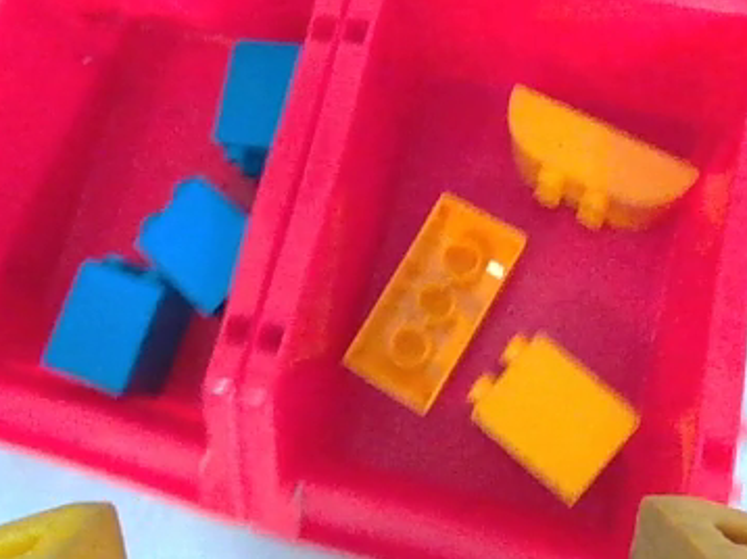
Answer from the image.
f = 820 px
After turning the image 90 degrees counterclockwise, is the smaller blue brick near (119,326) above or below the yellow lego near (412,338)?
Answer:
Below
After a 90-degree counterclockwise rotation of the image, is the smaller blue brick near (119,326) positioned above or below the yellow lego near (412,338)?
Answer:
Below
